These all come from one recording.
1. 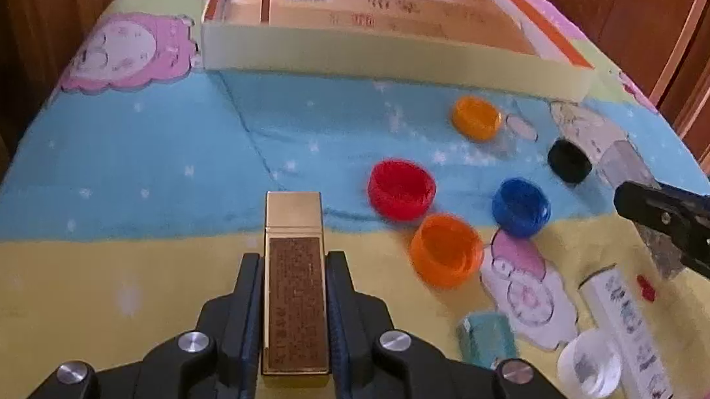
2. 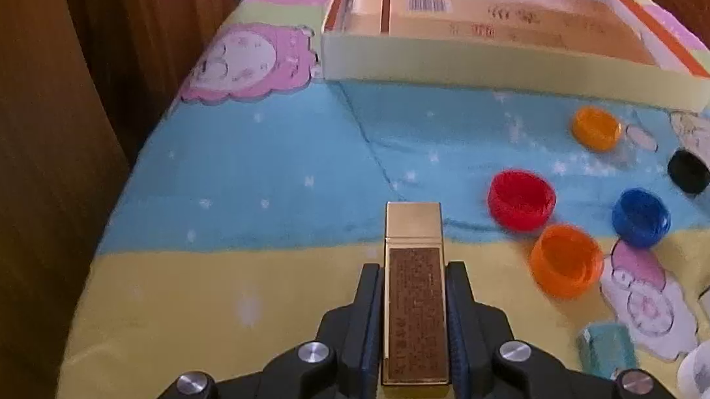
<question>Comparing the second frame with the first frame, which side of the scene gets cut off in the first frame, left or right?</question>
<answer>Left</answer>
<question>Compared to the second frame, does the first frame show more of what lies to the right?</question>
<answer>Yes</answer>
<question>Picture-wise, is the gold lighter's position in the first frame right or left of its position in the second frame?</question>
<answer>Left</answer>
